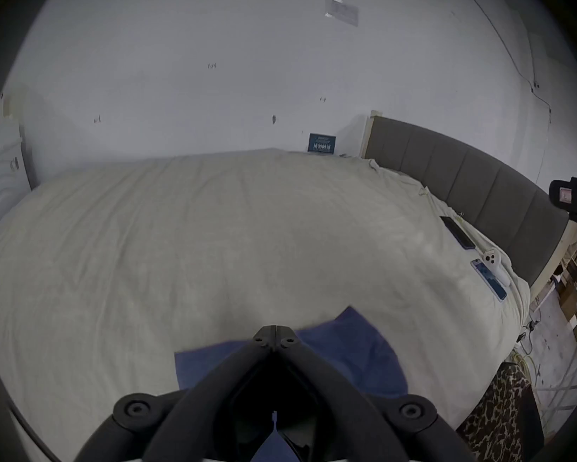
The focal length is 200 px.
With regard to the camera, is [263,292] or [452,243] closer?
[263,292]

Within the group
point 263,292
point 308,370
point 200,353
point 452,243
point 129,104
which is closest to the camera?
point 308,370

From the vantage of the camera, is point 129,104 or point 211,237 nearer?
point 211,237

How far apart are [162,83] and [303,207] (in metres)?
0.94

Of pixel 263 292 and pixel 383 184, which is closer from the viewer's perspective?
pixel 263 292

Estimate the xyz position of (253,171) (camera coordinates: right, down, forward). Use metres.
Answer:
(-0.121, -0.208, 0.673)

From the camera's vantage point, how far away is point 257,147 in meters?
1.04

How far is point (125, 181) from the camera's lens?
1.725ft

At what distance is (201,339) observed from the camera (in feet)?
0.65

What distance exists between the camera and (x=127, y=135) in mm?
738

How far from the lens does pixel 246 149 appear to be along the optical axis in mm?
1025

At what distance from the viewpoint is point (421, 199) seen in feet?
2.24

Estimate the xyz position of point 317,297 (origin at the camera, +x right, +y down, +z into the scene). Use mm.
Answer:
(44, 96, 281)

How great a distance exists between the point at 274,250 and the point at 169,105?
3.141 ft

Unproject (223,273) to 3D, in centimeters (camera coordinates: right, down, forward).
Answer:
(-9.8, 6.4, 28.8)

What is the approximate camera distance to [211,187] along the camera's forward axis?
0.52 m

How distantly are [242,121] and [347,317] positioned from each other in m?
1.02

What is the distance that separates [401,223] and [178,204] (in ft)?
1.92

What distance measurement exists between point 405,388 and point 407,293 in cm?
17.3

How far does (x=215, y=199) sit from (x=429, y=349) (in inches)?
20.85

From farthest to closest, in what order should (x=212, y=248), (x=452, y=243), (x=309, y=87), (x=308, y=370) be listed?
(x=309, y=87), (x=452, y=243), (x=212, y=248), (x=308, y=370)

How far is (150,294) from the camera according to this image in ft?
0.75

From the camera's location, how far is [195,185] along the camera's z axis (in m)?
0.53
